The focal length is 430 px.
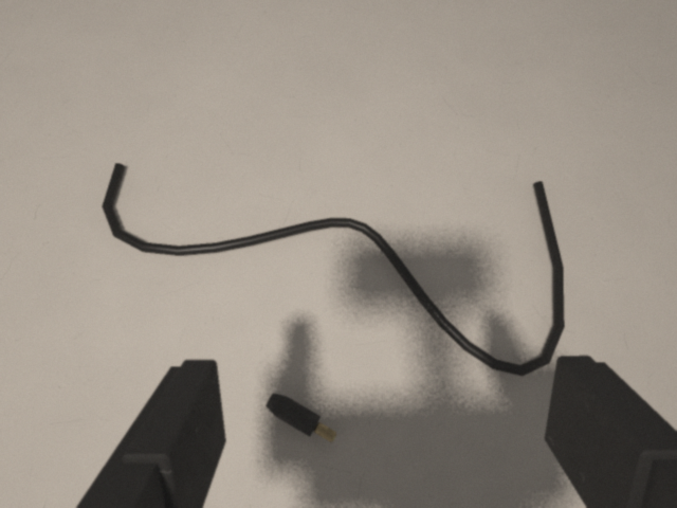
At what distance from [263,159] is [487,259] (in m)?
0.153

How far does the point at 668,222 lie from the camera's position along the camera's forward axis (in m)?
0.285

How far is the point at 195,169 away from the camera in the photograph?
10.66 inches

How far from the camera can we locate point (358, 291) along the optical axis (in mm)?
250

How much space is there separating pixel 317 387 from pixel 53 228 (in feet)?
0.577

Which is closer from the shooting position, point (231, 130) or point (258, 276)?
point (258, 276)

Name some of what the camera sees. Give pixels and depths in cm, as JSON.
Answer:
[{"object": "plug", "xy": [298, 416], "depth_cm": 21.2}]

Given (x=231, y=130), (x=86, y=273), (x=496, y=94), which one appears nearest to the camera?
(x=86, y=273)

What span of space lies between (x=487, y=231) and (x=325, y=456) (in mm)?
162

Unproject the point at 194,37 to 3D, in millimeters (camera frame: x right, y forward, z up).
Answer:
(-103, 311, 154)

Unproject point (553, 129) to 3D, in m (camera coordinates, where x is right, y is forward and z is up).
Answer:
(0.151, 0.306, 0.087)

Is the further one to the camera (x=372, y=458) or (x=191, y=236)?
(x=191, y=236)

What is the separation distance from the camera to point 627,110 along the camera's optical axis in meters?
0.318

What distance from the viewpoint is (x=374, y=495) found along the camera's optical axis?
0.695ft

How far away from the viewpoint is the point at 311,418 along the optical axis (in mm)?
212

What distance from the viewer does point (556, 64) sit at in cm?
33.0

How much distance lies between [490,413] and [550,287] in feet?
0.279

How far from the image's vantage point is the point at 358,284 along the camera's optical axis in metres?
0.251
